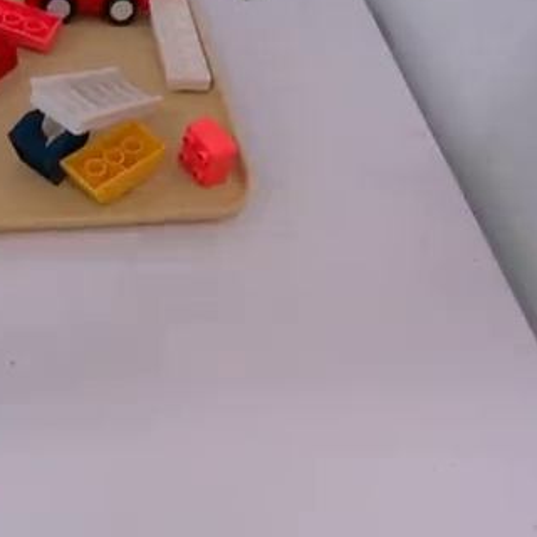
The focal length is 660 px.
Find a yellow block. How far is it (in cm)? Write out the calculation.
Position in the image: (118, 158)
Edges: (101, 136), (134, 187)
Size in pixels = sqrt((134 - 101)^2 + (187 - 136)^2) = 61 px
Physical size ≈ 3.8 cm
Distance from the camera = focal length * physical size / size in pixels = 660 * 3.8 / 61 = 41.1 cm
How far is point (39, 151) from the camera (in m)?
0.403
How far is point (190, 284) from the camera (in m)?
0.418
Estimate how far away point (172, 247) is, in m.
0.429
